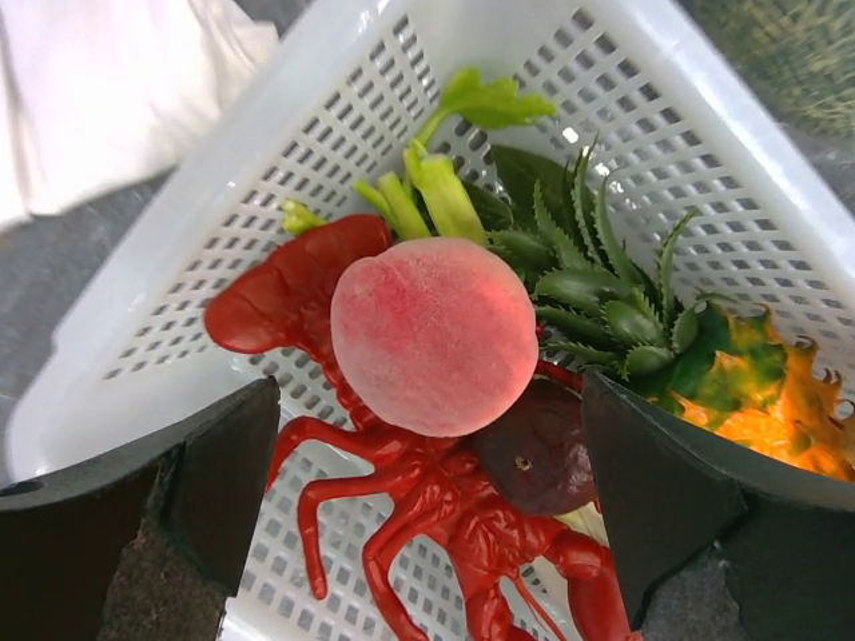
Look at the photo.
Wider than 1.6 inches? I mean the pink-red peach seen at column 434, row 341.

Yes

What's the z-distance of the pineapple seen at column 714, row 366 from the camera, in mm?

About 195 millimeters

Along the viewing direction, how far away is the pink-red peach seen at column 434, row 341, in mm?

About 165 millimeters

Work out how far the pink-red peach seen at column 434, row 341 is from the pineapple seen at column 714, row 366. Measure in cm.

About 11.0 centimeters

